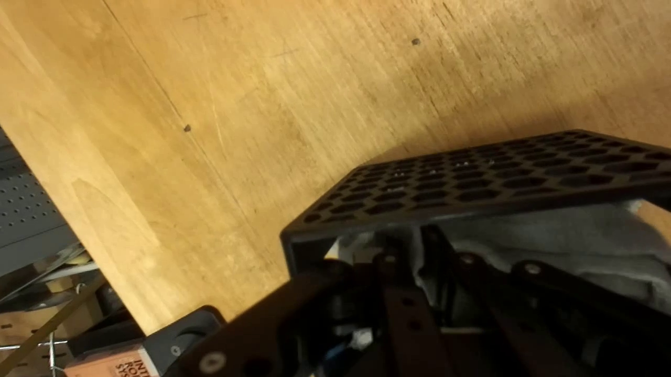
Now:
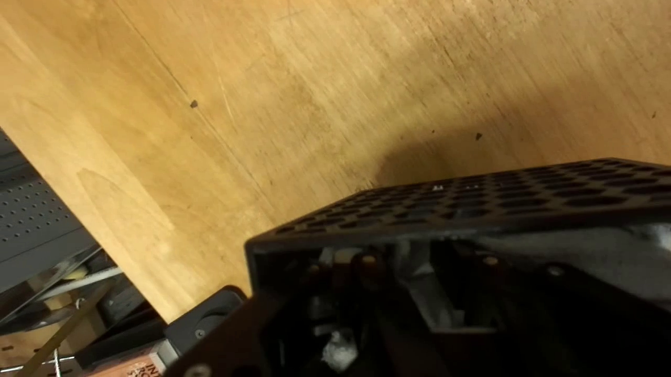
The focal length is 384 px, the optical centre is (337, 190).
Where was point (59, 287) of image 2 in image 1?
[62, 271]
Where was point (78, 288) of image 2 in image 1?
[80, 273]
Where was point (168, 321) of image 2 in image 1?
[146, 333]
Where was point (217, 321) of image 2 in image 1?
[194, 340]
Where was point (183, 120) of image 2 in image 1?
[176, 143]
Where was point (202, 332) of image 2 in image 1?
[177, 348]
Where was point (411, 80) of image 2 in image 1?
[396, 127]
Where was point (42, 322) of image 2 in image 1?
[41, 304]
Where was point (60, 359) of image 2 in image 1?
[54, 342]
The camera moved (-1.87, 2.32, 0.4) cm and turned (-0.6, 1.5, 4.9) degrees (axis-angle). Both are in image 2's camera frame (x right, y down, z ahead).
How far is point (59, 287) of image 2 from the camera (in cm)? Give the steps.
In image 1: (62, 271)
Lens distortion: small
Corrected for the turn = (62, 271) rotated by (0.6, -1.5, -4.9) degrees = (55, 292)
Shift in y = 292 - 287 = 5 px, too small to triangulate
Depth: about 148.8 cm
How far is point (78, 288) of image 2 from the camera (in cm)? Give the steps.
In image 1: (80, 273)
Lens distortion: small
Corrected for the turn = (80, 273) rotated by (0.6, -1.5, -4.9) degrees = (74, 293)
Shift in y = 293 - 288 = 5 px, too small to triangulate
Depth: about 150.3 cm
